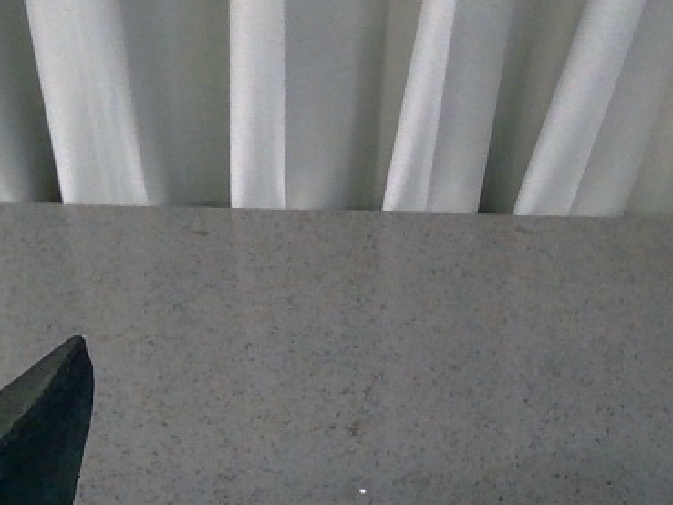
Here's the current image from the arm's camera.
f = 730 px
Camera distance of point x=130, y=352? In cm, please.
Approximately 50.0 centimetres.

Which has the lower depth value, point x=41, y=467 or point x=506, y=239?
Point x=41, y=467.

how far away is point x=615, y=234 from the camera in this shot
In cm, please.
Approximately 64.9 centimetres.

